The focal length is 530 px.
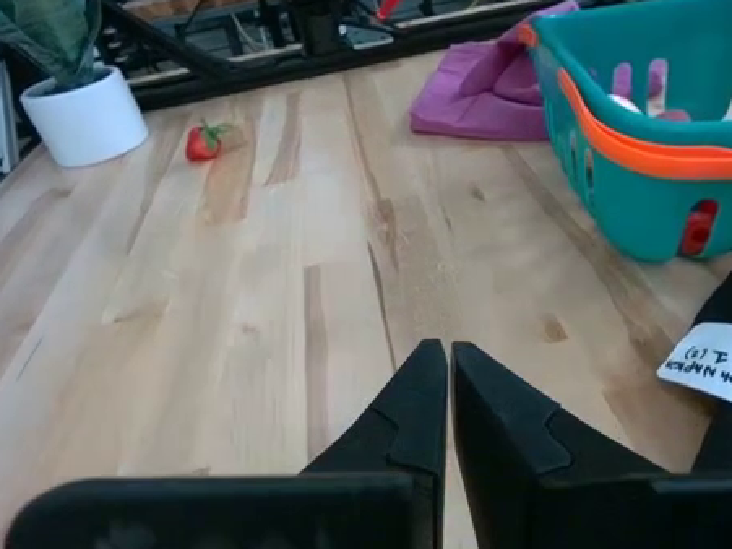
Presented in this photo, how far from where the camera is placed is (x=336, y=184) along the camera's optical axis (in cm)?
43.3

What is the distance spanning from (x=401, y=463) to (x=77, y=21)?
59.7 cm

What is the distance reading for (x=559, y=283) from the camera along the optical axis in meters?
0.29

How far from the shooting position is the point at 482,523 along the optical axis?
80 mm

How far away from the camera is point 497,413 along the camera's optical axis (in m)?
0.07

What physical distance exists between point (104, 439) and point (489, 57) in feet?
1.42

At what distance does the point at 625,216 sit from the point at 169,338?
0.26 m

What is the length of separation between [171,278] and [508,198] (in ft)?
0.78

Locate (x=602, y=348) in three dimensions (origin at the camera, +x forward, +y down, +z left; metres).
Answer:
(0.244, 0.035, -0.113)

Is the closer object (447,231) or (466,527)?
(466,527)

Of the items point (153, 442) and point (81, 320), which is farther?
point (81, 320)

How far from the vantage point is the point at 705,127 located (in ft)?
0.69

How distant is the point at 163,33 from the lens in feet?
2.15

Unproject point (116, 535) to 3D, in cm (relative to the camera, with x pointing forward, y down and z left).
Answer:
(3.6, 1.7, 1.6)

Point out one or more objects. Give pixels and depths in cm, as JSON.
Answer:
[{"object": "small red strawberry", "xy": [205, 142], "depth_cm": 52.4}]

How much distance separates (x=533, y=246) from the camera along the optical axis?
0.32 metres

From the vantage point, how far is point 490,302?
285mm

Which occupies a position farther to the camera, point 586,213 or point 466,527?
point 586,213
